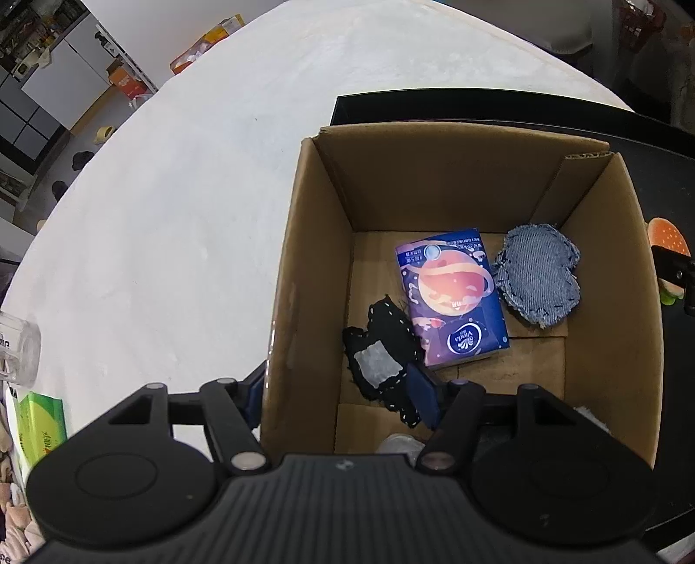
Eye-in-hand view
Which is the more faraway one, the point at column 101, row 287 or the point at column 356, row 269? Reply in plain English. Of the pair the point at column 101, row 287 and the point at column 356, row 269, the one farther out is the point at column 101, row 287.
Estimate the true distance between the point at column 101, row 287 and the point at column 352, row 68. Reply in plain English. A string stretched from the point at column 101, row 287 to the point at column 352, row 68 would measure 380mm.
Compute the depth of the point at column 352, row 68 in camera coordinates. Reply in plain English. The range from the camera to the point at column 352, row 68 is 296mm.
which is nearer, the point at column 454, row 543 or the point at column 160, row 164
Reply in plain English. In this photo, of the point at column 454, row 543 and the point at column 160, row 164, the one closer to the camera is the point at column 454, row 543.
Not the pixel distance, the real one: how far is the point at column 364, row 339 from the point at column 519, row 264? Reply in plain English. The 3D distance between the point at column 364, row 339 and the point at column 519, row 264 comes to 96mm.
